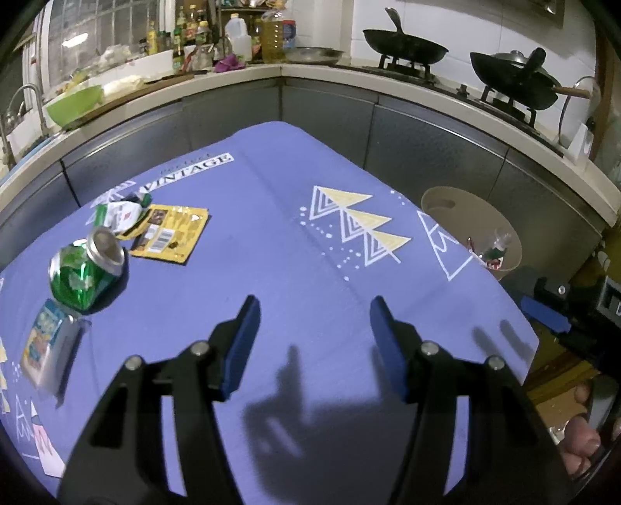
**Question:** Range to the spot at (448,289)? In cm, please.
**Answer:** 21.8 centimetres from the camera.

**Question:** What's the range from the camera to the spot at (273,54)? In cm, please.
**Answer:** Approximately 78.4 centimetres.

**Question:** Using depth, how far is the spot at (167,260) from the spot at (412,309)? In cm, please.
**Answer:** Close to 25.2 centimetres.

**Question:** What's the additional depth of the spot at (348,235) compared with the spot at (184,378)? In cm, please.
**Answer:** Close to 20.0 centimetres.

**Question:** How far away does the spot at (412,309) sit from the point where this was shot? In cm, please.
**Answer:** The spot at (412,309) sits about 20.4 centimetres away.

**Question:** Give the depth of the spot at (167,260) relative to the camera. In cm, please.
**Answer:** I'd estimate 22.1 centimetres.

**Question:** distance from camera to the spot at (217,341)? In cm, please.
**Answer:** I'd say 8.2 centimetres.

